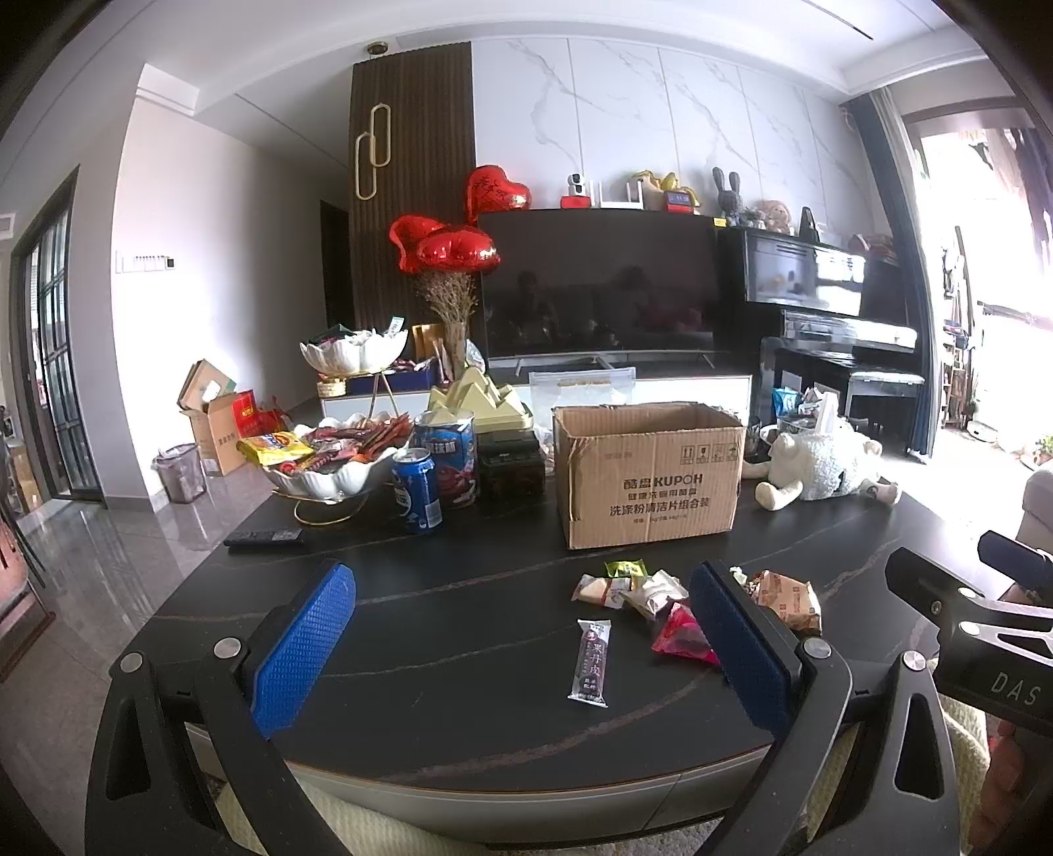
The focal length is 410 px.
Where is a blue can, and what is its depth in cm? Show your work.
Pixel: (411, 465)
Opposite edges: (394, 493), (437, 487)
Apparent size = sqrt((437 - 394)**2 + (493 - 487)**2) = 43 px
Actual size ~ 6.0 cm
Distance = focal length * actual size / apparent size = 410 * 6.0 / 43 = 57.2 cm
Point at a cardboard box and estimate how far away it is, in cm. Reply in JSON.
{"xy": [642, 473], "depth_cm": 46.0}
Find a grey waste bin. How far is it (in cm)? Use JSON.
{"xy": [181, 471], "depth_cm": 149.6}
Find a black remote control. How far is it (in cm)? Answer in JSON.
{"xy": [264, 539], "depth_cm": 51.8}
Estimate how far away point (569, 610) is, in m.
0.40
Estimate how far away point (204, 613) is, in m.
0.37
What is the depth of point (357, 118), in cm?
142.4
